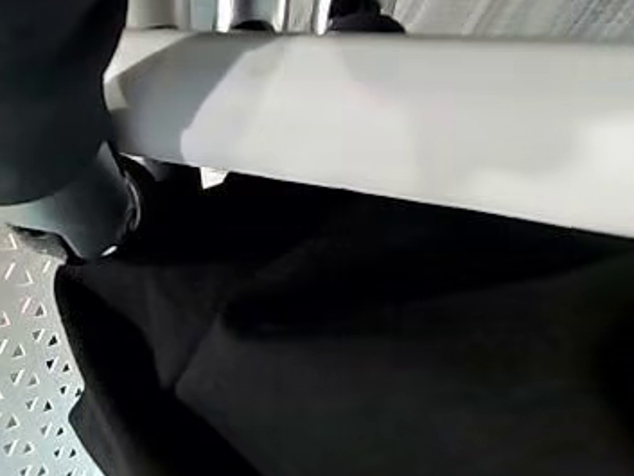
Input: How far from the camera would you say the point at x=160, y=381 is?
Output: 104 millimeters
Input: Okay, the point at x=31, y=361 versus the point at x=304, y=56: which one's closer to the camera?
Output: The point at x=304, y=56
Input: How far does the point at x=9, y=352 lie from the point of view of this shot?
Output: 179 millimeters
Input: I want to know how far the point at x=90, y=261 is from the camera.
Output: 107 millimeters
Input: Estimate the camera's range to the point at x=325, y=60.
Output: 92 millimeters
